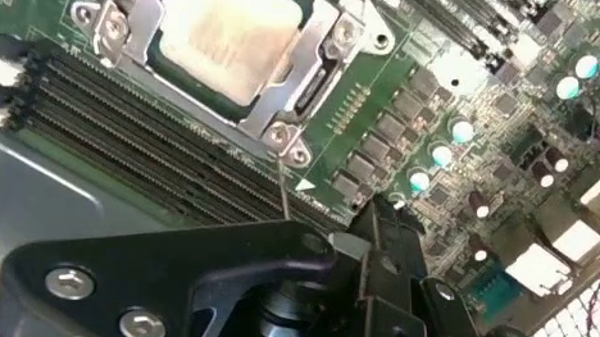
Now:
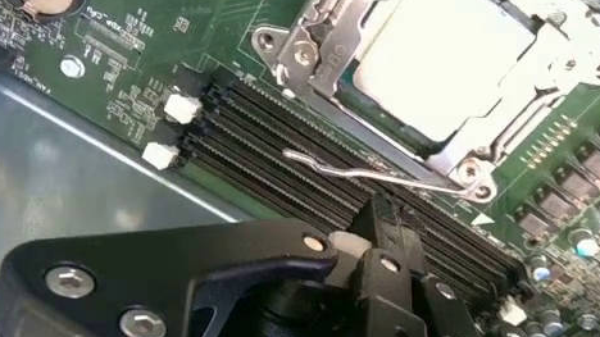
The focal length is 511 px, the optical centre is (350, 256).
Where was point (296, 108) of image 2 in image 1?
[119, 77]
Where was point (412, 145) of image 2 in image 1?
[224, 111]
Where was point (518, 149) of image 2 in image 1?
[320, 114]
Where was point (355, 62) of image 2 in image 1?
[160, 32]
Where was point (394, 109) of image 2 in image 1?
[202, 77]
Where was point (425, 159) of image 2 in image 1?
[236, 124]
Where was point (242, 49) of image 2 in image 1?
[65, 22]
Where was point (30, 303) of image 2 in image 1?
on the gripper
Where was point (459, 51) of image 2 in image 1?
[248, 22]
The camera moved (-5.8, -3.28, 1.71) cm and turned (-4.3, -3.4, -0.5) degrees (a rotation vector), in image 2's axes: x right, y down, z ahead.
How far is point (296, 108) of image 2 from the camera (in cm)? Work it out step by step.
Same point in image 1: (119, 77)
Lens distortion: small
With the camera's turn undone = (119, 77) rotated by (4.3, 3.4, 0.5) degrees = (150, 36)
Disparity in x = 150 − 296 = -146 px
Pixels from centre = 150 − 350 = -200 px
Depth = (focal length × move right − pixels from centre × move ahead) / disparity = (511 × (-5.8) − (-200) × 1.71) / (-146) = (-2963.8 − (-342)) / (-146) = -2621.8 / (-146) = 18.0 cm
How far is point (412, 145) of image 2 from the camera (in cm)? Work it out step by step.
Same point in image 1: (224, 111)
Lens distortion: small
With the camera's turn undone = (224, 111) rotated by (4.3, 3.4, 0.5) degrees = (255, 70)
Disparity in x = 255 − 412 = -157 px
Pixels from centre = 255 − 350 = -95 px
Depth = (focal length × move right − pixels from centre × move ahead) / disparity = (511 × (-5.8) − (-95) × 1.71) / (-157) = (-2963.8 − (-162.45)) / (-157) = -2801.35 / (-157) = 17.8 cm
